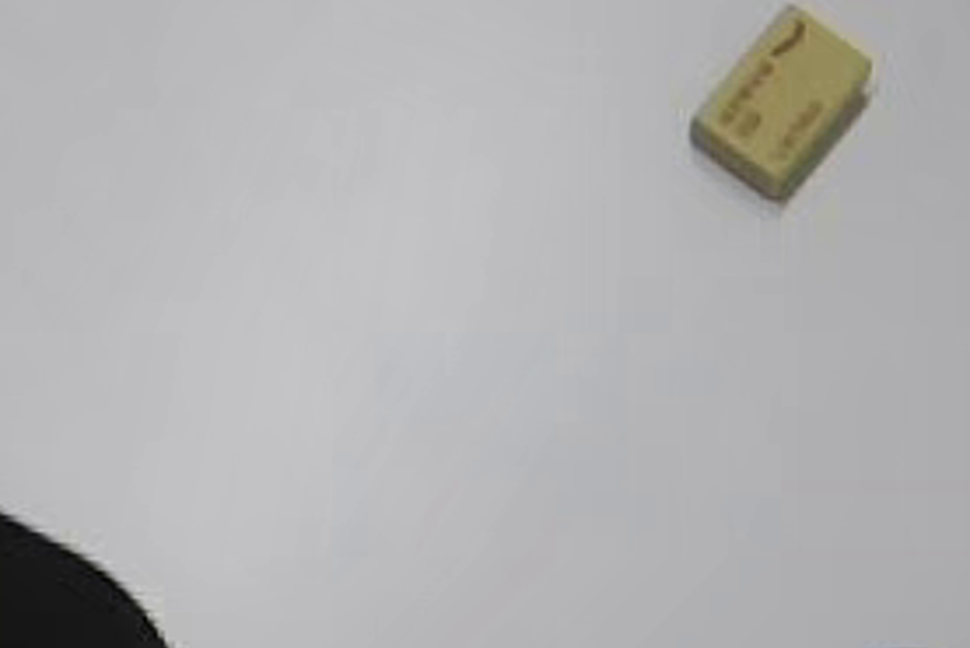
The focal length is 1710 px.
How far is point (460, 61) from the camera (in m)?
0.343
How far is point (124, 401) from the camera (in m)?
0.323
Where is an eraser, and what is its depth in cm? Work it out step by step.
Location: (786, 96)
Opposite edges: (726, 175), (841, 38)
Size in pixels = √((841 − 726)² + (175 − 38)²) = 179 px
Actual size ≈ 3.4 cm
Distance from the camera = focal length × actual size ÷ size in pixels = 1710 × 3.4 ÷ 179 = 32.5 cm
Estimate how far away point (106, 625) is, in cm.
99.4
